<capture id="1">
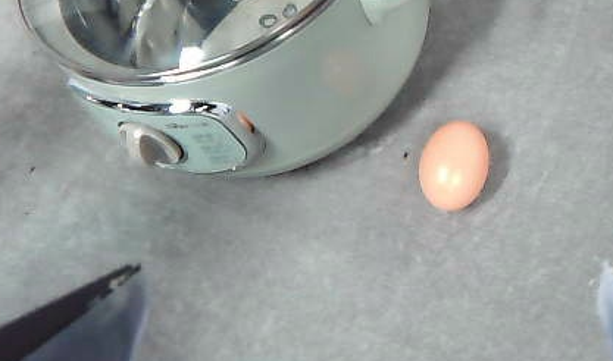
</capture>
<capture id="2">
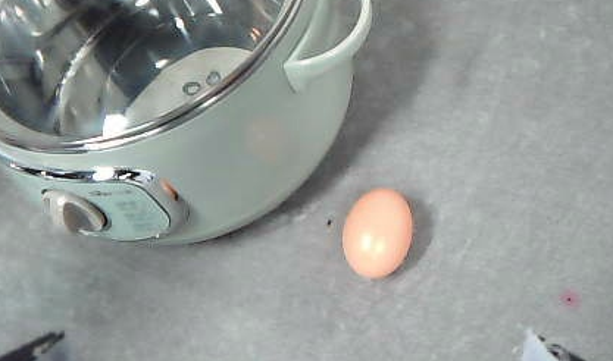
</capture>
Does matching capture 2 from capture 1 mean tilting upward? Yes
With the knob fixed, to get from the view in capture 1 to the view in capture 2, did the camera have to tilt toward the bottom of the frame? No
